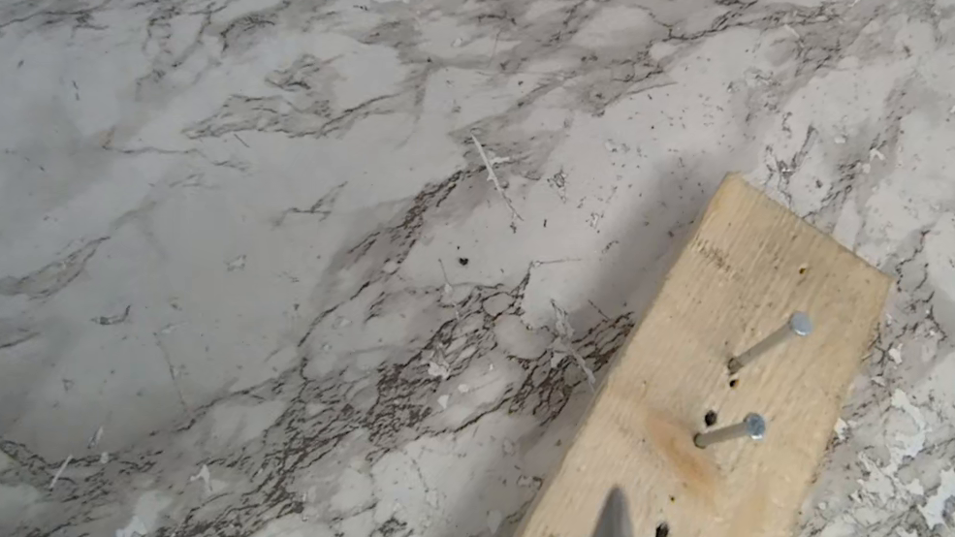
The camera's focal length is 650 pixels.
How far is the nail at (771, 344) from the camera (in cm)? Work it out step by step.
True size ≈ 3.4 cm
Edge pixels: (731, 373), (808, 319)
Size in pixels = sqrt((808 - 731)^2 + (373 - 319)^2) = 94 px
Distance from the camera = focal length * true size / size in pixels = 650 * 3.4 / 94 = 23.5 cm
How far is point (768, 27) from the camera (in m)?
0.357
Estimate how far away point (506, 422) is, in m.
0.265
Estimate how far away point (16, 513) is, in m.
0.231
